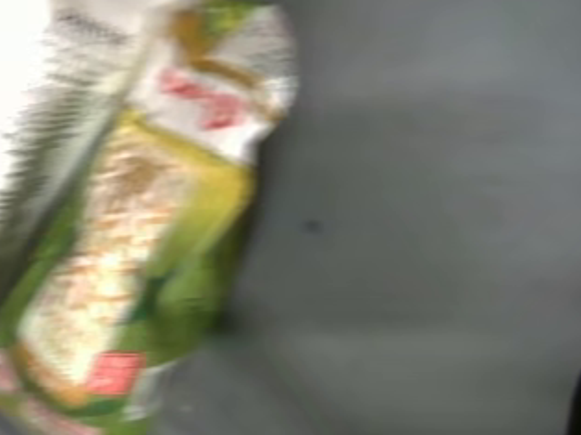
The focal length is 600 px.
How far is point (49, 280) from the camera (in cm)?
15.6
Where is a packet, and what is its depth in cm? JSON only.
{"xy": [110, 308], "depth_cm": 14.9}
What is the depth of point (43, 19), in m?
0.143
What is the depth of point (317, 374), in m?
0.202
